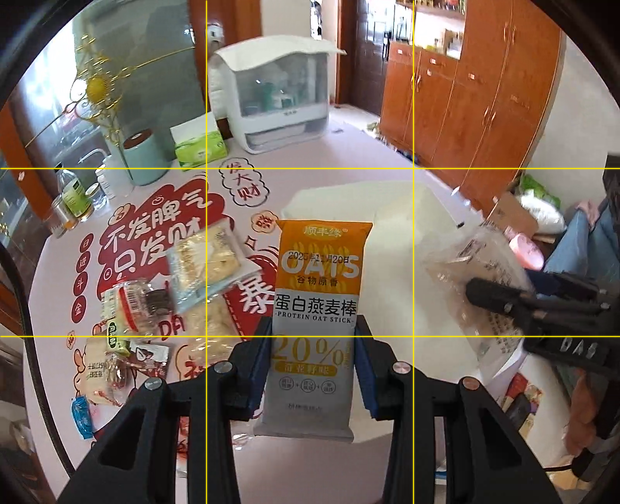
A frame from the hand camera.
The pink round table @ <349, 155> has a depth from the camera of 54.9 centimetres.
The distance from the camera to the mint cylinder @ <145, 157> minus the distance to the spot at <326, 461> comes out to 25.4 centimetres.
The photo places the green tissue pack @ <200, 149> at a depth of 50.6 centimetres.
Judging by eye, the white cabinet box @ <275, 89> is 44.5 centimetres from the camera.
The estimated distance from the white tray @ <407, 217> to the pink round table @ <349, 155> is 24.9 centimetres.
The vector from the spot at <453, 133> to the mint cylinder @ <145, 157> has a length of 188.4 centimetres.
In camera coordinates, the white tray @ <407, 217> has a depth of 40.3 centimetres.
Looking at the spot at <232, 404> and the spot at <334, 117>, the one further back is the spot at <334, 117>.
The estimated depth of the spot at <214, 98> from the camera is 47.6 centimetres.
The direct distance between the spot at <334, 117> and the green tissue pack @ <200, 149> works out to 245.4 centimetres.
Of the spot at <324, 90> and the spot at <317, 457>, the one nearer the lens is the spot at <317, 457>.
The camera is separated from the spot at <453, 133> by 134.9 centimetres.
